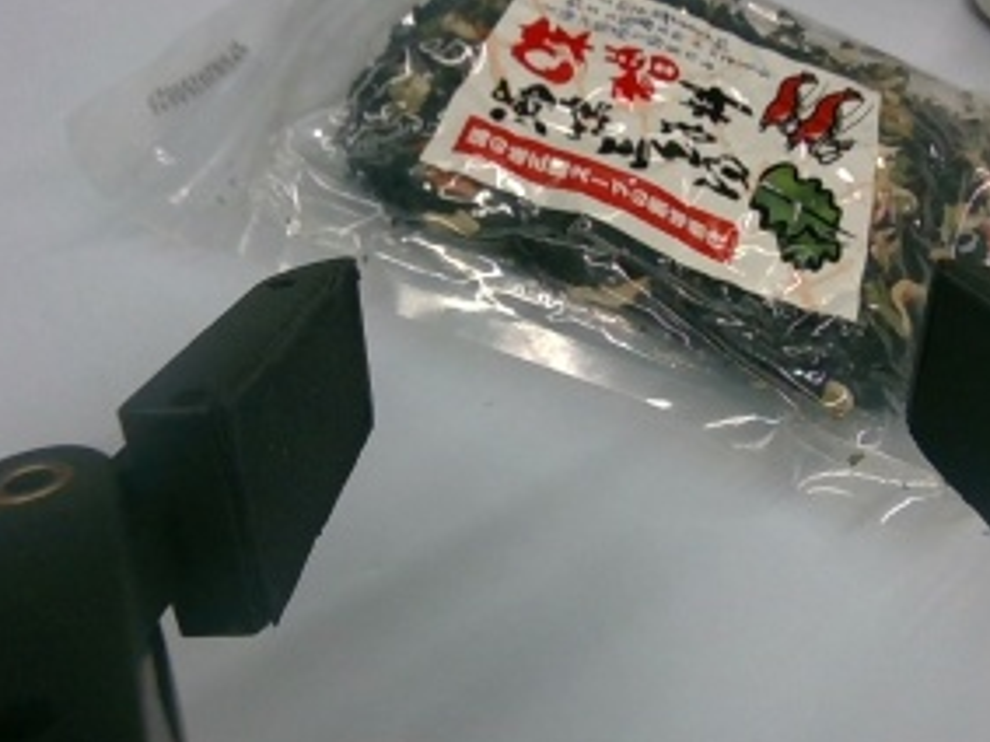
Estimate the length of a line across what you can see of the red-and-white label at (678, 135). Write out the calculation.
Actual span: about 11.8 cm
Opposite edges: (481, 57), (868, 211)
Span in pixels = sqrt((868 - 481)^2 + (211 - 57)^2) = 417 px
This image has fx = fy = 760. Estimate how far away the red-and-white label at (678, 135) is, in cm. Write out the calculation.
Depth = focal length * actual span / span in pixels = 760 * 11.8 / 417 = 21.5 cm
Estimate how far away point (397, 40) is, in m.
0.215
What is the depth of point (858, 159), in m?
0.226
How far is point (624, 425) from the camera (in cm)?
19.3
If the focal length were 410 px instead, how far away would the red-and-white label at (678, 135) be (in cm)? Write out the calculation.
Depth = focal length * actual span / span in pixels = 410 * 11.8 / 417 = 11.6 cm
